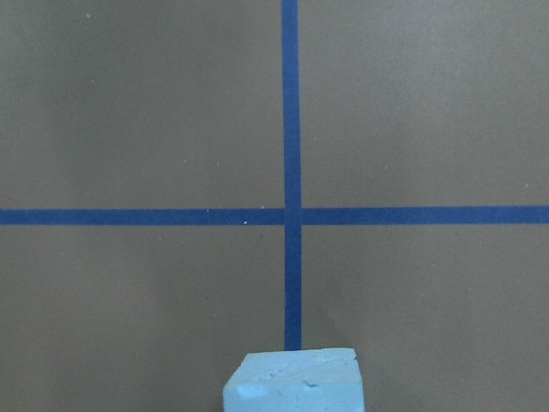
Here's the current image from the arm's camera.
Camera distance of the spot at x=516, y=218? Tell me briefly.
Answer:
Seen from the camera, the spot at x=516, y=218 lies at a depth of 23.8 centimeters.
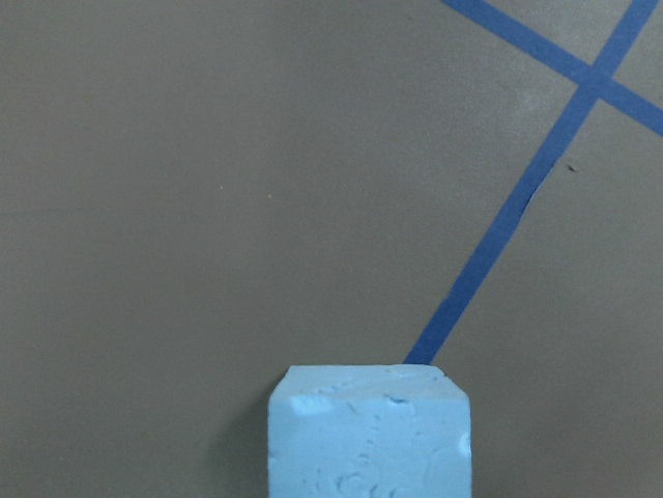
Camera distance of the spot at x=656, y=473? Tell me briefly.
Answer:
Seen from the camera, the spot at x=656, y=473 lies at a depth of 20.1 centimeters.
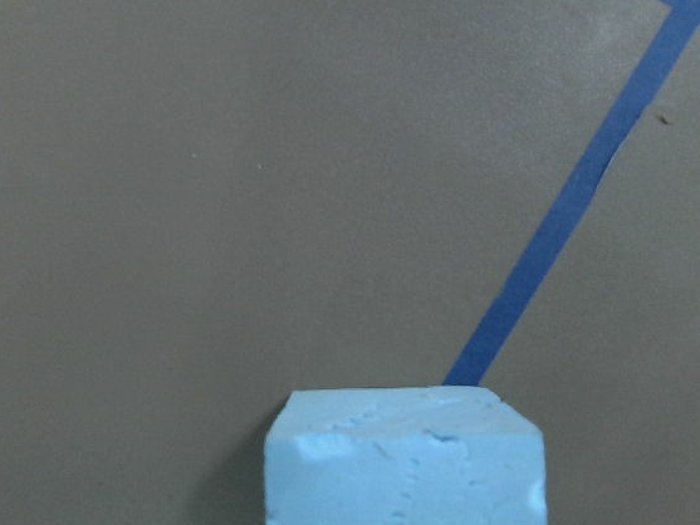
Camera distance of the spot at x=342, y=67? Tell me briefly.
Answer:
Seen from the camera, the spot at x=342, y=67 lies at a depth of 18.7 centimeters.
